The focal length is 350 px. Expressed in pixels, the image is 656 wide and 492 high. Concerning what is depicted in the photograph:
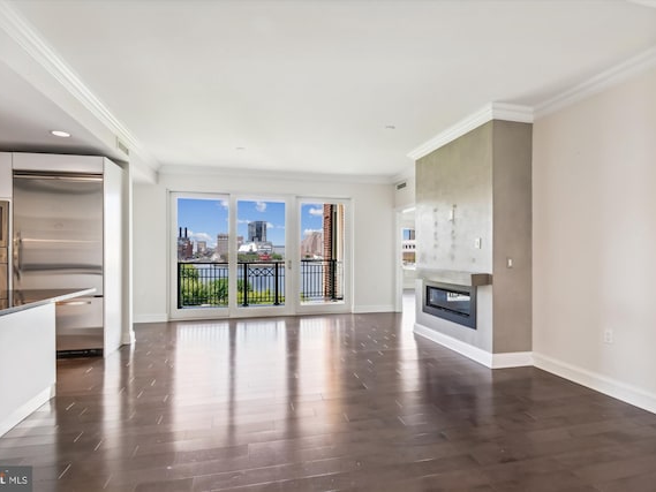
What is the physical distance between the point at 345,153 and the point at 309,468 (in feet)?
14.4

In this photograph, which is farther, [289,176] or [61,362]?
[289,176]

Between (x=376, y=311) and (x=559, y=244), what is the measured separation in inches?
160

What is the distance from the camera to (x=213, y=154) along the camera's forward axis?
17.9 ft

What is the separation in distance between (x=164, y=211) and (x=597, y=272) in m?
6.19

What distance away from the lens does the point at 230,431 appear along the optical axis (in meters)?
2.39

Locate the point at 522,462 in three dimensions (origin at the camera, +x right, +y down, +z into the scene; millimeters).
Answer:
(1153, 1284, 2074)

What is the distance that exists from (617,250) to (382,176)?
4596mm

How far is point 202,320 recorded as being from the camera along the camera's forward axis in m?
6.18

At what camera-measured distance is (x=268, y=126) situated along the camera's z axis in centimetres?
415

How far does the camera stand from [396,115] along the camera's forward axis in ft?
12.7

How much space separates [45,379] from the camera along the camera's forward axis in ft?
9.14

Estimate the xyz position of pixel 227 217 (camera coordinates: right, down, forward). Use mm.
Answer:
(-1890, -544, 6465)

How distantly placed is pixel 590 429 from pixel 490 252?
5.86 ft

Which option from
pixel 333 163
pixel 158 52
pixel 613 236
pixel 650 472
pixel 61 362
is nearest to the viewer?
pixel 650 472

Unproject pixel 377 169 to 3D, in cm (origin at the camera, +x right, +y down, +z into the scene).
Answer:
(93, -144, 655)

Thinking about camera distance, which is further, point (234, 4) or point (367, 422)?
point (367, 422)

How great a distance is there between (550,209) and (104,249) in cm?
500

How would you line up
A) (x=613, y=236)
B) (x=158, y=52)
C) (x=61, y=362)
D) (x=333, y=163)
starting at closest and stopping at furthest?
(x=158, y=52)
(x=613, y=236)
(x=61, y=362)
(x=333, y=163)

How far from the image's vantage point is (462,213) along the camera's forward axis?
13.9 ft

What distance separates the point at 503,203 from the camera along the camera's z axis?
380 cm

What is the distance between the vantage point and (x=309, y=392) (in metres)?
3.07

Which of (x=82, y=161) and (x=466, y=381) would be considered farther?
(x=82, y=161)
